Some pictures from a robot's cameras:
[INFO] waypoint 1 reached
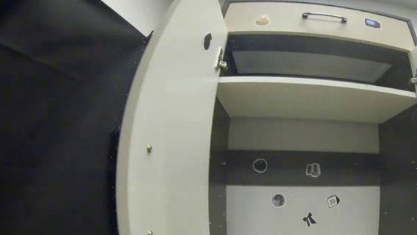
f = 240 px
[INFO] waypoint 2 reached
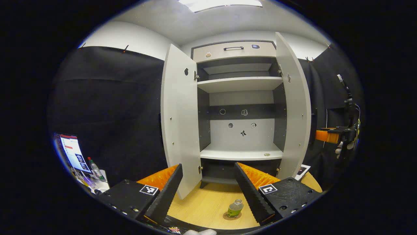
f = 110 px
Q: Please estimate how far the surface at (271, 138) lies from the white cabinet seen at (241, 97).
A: Approximately 41.0 cm.
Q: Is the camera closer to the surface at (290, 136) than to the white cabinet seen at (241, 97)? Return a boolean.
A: true
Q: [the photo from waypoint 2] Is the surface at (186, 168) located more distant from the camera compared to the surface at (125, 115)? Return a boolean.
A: false
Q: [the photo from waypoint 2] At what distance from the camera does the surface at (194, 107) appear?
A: Close to 50.2 cm.
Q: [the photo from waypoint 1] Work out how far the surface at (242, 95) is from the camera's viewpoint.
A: Somewhere near 55.8 cm.
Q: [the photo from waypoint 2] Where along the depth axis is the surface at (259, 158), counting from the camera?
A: Maybe 45.6 cm.
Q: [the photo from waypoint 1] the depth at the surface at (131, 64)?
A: Close to 109.4 cm.
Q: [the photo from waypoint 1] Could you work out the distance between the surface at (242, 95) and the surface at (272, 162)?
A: Looks like 25.3 cm.
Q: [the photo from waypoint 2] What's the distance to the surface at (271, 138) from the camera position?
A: Depth: 67.8 cm.
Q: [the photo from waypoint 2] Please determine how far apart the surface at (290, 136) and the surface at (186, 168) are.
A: Approximately 48.5 cm.
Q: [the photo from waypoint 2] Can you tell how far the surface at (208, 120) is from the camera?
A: Maybe 76.1 cm.
